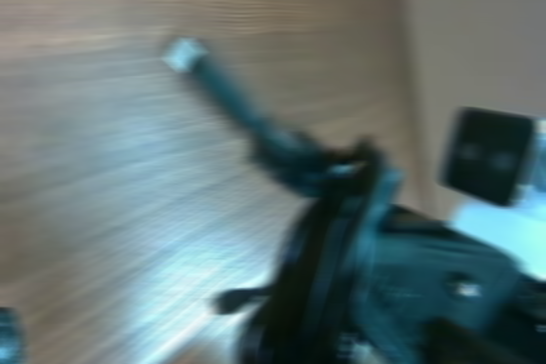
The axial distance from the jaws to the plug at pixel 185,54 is 28.8 centimetres.
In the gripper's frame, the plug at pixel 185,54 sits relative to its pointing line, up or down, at 1.7 centimetres up.
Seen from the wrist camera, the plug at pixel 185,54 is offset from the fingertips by 3.4 centimetres to the left.
